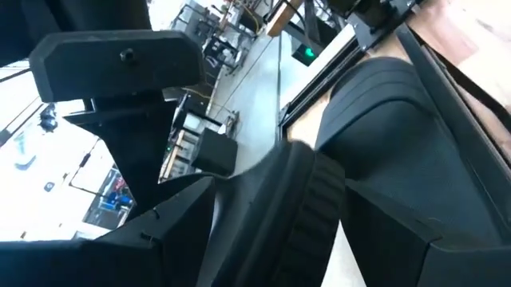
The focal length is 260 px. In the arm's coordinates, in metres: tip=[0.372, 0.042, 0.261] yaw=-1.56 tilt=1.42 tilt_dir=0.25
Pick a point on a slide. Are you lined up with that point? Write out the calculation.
Slide: pixel (295, 215)
Where the gripper would land if lowered straight down: (429, 256)
Offset right in the picture ≈ 0.015 m, ignoring height (the point only appears left of the landing spot because of the viewpoint)
Offset up in the picture ≈ -0.026 m, ignoring height (the point only appears above the landing spot because of the viewpoint)
Picture right, in the arm's axes = (cos(yaw), sin(yaw)) = (cos(-1.56), sin(-1.56)) = (0.011, -1.000)
Picture up, in the arm's axes = (-sin(yaw), cos(yaw)) = (1.000, 0.011)
Move = offset right × picture right + offset up × picture up = 0.015 × (0.011, -1.000) + (-0.026) × (1.000, 0.011) = (-0.026, -0.015) m
New position = tip + move = (0.372, 0.042) + (-0.026, -0.015) = (0.346, 0.027) m
Distance to move = √((-0.026)² + (-0.015)²) = 0.030 m
Lined up (within 0.02 m)? 0.030 ≥ 0.02, so no
